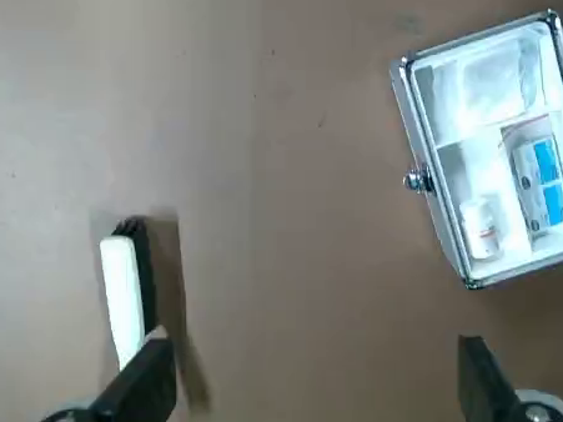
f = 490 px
tcp to the small white bottle along the approach axis, how far
Tell me briefly.
Answer:
0.348 meters or so.
If you want to line up with the small white bottle, is it a left or a right move? Answer in a sentence.
Answer:
Pretty sure it's right.
